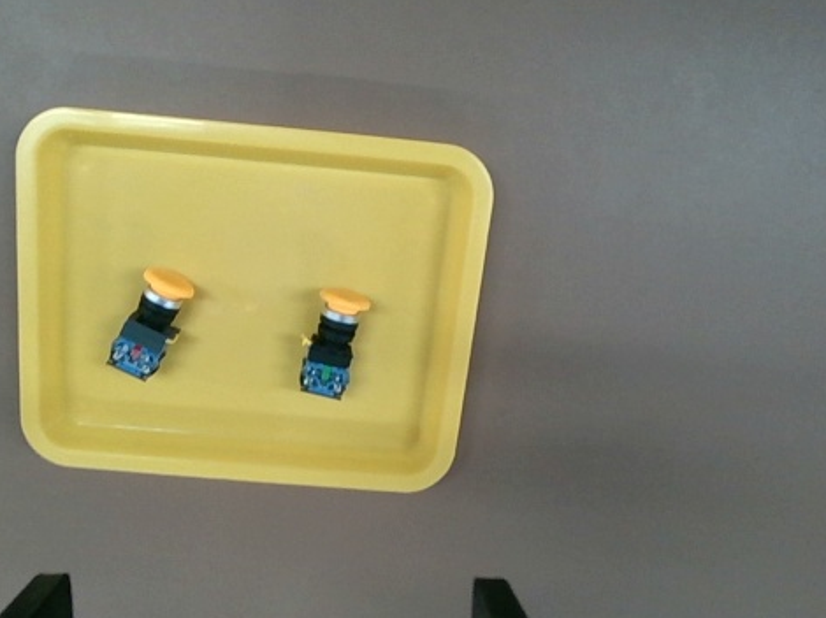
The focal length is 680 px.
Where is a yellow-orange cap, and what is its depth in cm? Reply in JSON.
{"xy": [164, 281], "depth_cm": 49.7}
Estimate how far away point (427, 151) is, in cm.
47.6
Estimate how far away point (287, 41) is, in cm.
47.6
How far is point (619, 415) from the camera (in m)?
0.55
